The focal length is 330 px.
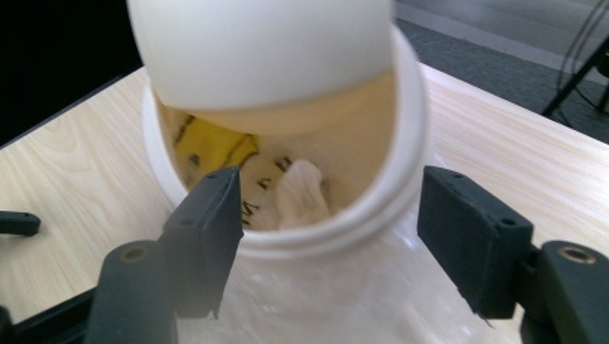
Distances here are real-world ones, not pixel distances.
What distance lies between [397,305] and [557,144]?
215 mm

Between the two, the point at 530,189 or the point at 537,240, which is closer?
the point at 537,240

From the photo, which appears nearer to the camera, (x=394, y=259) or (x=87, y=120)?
(x=394, y=259)

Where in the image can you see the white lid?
(261,45)

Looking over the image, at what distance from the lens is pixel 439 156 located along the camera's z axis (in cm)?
30.3

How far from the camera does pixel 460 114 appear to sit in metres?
0.329

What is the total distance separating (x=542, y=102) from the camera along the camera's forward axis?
3.775ft

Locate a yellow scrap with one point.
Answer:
[211,144]

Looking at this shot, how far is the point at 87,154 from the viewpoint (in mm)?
349

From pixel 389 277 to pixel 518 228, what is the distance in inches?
7.47

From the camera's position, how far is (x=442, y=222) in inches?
3.59

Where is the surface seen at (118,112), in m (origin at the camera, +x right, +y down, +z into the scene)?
(-0.222, -0.071, 0.383)

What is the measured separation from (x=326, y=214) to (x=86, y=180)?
0.830ft

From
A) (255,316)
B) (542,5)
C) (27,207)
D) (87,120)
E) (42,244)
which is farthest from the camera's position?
(542,5)

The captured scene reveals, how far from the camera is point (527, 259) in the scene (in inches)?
2.78

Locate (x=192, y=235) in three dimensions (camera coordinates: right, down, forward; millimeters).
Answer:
(-24, 14, 69)

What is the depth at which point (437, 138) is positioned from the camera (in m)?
0.315

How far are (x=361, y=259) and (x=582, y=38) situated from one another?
140.9 cm

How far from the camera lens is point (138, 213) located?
29.9 cm
